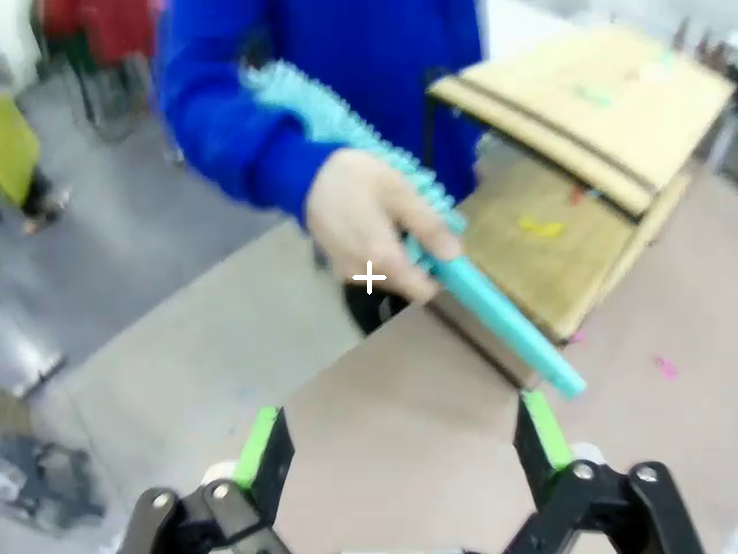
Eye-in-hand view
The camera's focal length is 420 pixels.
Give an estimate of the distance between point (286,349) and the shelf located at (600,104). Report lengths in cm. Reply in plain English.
approx 148 centimetres
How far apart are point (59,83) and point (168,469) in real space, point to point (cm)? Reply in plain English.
About 492 centimetres apart.
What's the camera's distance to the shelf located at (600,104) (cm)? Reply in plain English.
Around 31 centimetres.
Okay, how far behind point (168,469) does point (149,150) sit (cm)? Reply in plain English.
That's about 104 centimetres.
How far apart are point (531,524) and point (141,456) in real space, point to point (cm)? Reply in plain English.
~172 centimetres
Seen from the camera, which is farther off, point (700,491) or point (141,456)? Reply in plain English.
Point (141,456) is more distant.
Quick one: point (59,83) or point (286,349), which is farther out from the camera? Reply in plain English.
Point (59,83) is the farther one.
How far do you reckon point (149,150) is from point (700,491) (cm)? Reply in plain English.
roughly 300 centimetres
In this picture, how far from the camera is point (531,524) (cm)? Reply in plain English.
8 centimetres from the camera.
